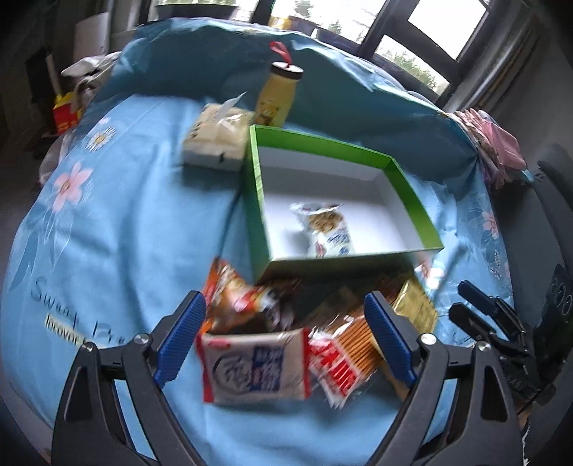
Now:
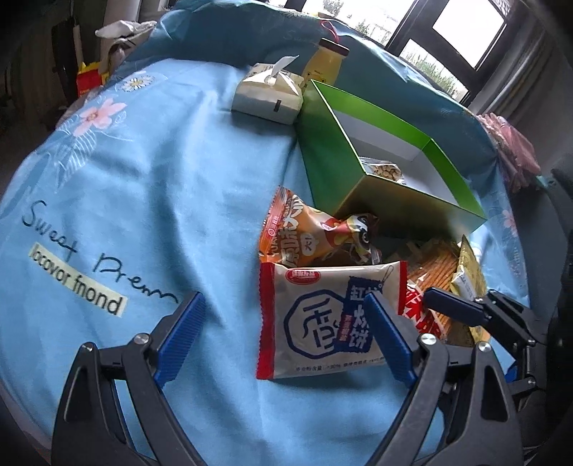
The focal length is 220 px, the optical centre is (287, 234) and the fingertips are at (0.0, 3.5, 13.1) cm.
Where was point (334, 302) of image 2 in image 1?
[245, 361]
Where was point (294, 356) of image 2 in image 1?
[223, 392]
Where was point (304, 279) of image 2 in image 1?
[220, 347]
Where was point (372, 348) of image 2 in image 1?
[282, 389]
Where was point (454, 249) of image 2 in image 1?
[397, 287]
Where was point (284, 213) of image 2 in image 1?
[216, 286]
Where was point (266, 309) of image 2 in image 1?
[203, 360]
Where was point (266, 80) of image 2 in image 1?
[210, 132]
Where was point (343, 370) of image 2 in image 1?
[261, 403]
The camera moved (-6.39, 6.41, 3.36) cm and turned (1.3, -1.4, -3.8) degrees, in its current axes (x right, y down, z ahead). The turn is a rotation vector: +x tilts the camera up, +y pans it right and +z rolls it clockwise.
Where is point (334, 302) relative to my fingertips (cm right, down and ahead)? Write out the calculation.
In image 1: (245, 361)
Lens distortion: too large to triangulate
Depth ≈ 11.9 cm
Right of the camera ≈ 2.7 cm
Down from the camera ≈ 3.9 cm
Offset = (right, down, depth) − fingertips = (2.7, 3.9, 11.9) − (0.0, 3.5, 13.1) = (2.7, 0.4, -1.2) cm
Between the fingers? maybe
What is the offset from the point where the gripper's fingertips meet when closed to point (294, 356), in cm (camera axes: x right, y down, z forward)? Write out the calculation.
In image 1: (223, 392)
Lens distortion: too large to triangulate
Depth ≈ 11.2 cm
Right of the camera ≈ 0.4 cm
Down from the camera ≈ 6.9 cm
Offset = (right, down, depth) − fingertips = (0.4, 6.9, 11.2) − (0.0, 3.5, 13.1) = (0.4, 3.4, -1.9) cm
Between the fingers? no
